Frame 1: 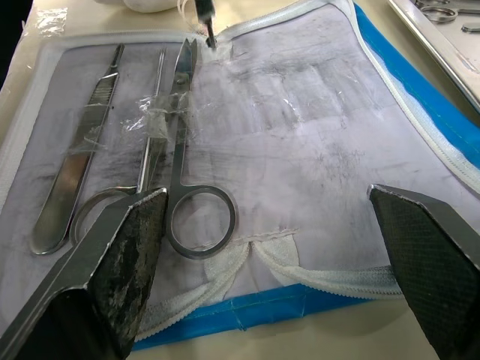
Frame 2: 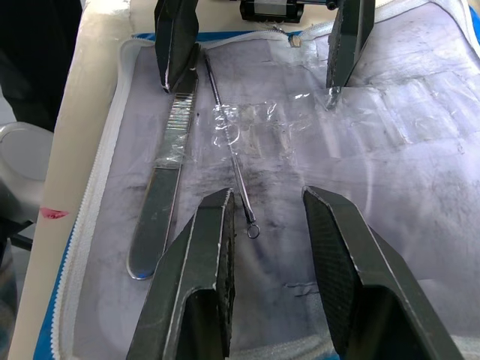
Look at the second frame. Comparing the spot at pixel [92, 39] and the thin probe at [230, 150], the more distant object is the spot at pixel [92, 39].
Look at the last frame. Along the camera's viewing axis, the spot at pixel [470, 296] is 8.5 centimetres out.
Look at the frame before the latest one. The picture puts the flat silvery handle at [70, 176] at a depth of 11.0 centimetres.
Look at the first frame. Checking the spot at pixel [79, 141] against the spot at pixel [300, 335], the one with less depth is the spot at pixel [300, 335].
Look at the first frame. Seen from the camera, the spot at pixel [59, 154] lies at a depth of 11.7 centimetres.
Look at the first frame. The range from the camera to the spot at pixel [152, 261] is 8.6 centimetres.
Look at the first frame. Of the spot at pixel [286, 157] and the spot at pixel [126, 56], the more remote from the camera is the spot at pixel [126, 56].
